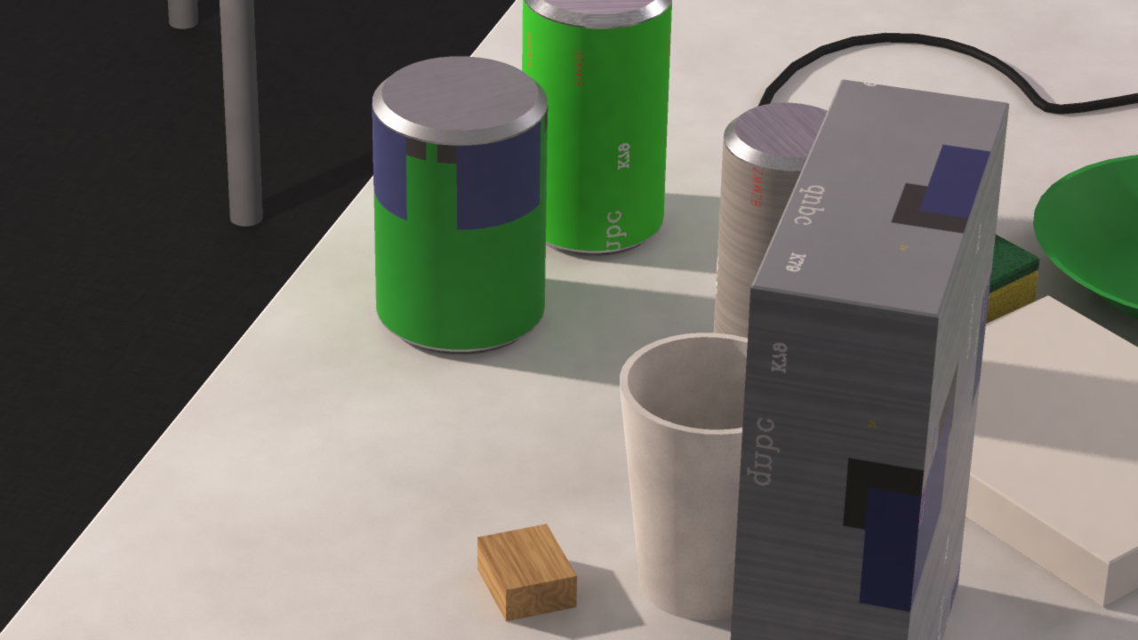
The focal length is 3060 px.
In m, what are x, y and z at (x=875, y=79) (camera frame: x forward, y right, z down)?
(1.540, 0.154, -0.121)

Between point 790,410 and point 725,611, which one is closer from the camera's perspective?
point 790,410

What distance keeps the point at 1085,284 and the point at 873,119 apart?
298 millimetres

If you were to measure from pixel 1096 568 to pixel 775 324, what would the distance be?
25.8 cm

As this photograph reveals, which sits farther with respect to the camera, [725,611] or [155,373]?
[155,373]

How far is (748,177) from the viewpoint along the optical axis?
1.204 meters

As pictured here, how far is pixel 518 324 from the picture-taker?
4.325ft

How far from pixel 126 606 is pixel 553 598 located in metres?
0.163

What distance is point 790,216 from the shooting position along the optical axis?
1.004 meters

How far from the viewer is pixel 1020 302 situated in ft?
4.394

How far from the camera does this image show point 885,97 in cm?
107.5

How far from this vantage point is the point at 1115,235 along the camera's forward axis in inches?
55.25

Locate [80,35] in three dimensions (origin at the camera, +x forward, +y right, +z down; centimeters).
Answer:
(291.2, -46.5, -27.1)

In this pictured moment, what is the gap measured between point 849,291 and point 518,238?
1.145 feet

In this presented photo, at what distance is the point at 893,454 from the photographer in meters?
0.985

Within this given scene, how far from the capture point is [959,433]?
1089 millimetres

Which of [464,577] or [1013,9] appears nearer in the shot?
[464,577]

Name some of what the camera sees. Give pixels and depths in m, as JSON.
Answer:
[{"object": "box", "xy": [868, 372], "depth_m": 0.971}]
